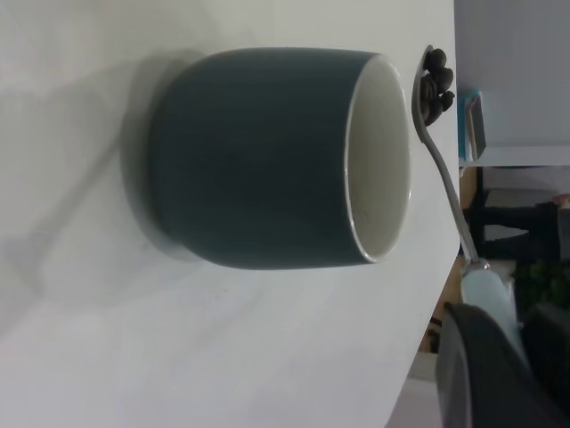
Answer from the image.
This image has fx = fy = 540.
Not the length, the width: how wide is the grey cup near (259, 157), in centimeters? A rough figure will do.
around 12 centimeters
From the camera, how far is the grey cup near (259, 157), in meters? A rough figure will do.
around 0.19 meters
